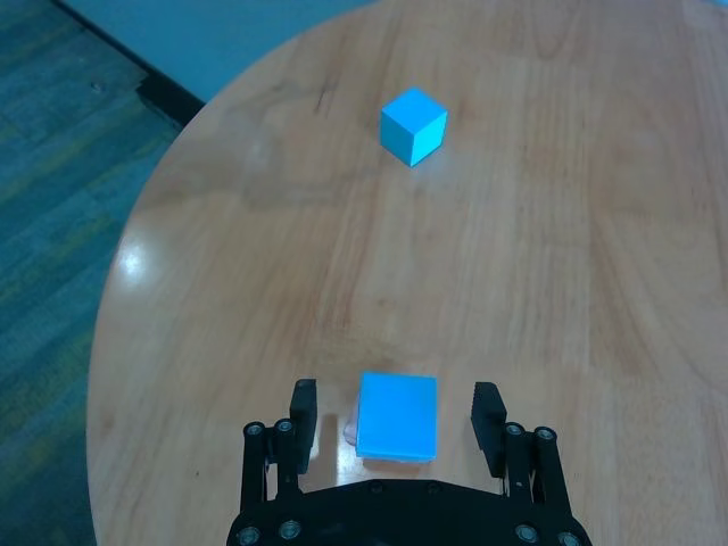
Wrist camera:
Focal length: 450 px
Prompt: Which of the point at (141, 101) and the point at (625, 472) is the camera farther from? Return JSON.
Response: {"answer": "point at (141, 101)"}

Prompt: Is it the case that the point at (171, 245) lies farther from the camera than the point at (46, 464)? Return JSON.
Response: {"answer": false}

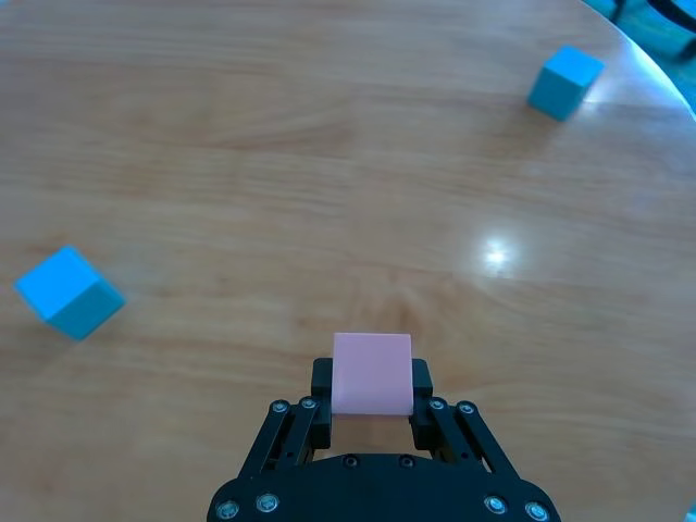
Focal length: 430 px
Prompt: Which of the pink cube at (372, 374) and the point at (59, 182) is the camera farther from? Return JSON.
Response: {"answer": "point at (59, 182)"}

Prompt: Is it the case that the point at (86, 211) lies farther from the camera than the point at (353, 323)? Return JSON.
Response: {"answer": true}

